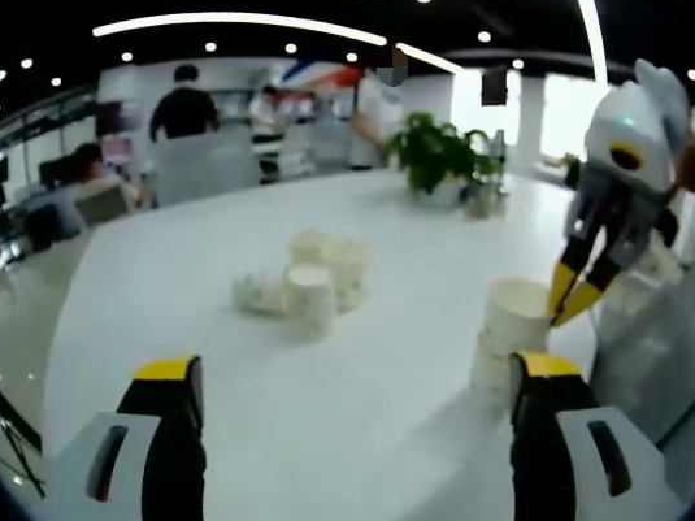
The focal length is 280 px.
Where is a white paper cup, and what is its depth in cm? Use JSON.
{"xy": [311, 294], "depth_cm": 31.6}
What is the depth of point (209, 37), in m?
3.39
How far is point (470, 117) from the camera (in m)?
5.02
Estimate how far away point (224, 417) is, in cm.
22.0
